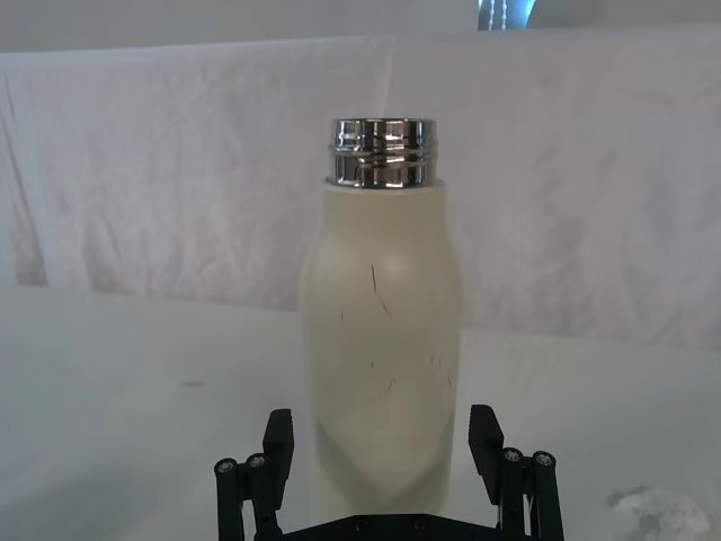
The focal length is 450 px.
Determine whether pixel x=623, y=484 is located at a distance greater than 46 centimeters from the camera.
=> nope
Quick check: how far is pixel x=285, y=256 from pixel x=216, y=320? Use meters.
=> about 0.124 meters
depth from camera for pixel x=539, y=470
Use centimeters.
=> about 14.4 centimeters
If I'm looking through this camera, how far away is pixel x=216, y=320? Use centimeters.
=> about 51.8 centimeters
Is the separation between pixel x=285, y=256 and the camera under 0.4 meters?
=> nope
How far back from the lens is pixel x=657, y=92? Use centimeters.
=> about 43.3 centimeters
